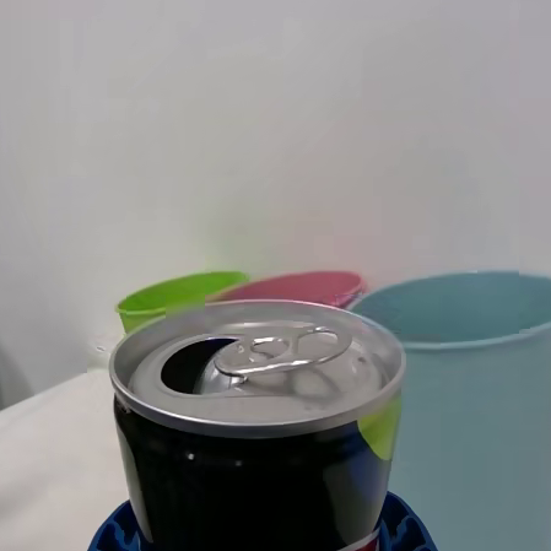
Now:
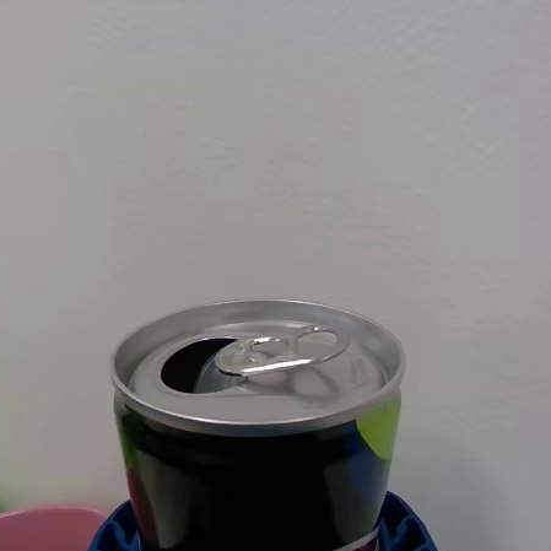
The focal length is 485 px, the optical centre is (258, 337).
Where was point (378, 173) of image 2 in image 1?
[499, 52]
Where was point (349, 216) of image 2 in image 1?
[483, 76]
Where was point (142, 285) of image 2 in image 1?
[371, 128]
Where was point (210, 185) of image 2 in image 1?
[413, 69]
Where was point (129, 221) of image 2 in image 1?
[368, 93]
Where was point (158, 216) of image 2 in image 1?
[384, 88]
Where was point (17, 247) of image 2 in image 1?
[302, 116]
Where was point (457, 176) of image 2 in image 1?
[538, 48]
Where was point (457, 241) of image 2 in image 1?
[537, 81]
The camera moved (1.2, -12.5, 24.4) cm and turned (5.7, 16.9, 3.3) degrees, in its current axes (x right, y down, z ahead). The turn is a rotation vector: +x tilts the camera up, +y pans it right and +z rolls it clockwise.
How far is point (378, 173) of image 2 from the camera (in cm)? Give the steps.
Match in image 1: (499, 52)
Lens distortion: too large to triangulate
Estimated depth ≈ 17.1 cm
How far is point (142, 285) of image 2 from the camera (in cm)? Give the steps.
Match in image 1: (371, 128)
Lens distortion: small
Without the rotation = (371, 128) rotated by (-5.7, -16.9, -3.3) degrees = (214, 185)
Disparity in y = 185 - 285 = -100 px
Pixels from centre = 185 - 337 = -152 px
Depth = (focal length * move down - pixels from centre * move ahead) / disparity = (485 * (-12.5) - (-152) * 24.4) / (-100) = (-6062.5 - (-3708.8)) / (-100) = -2353.7 / (-100) = 23.5 cm
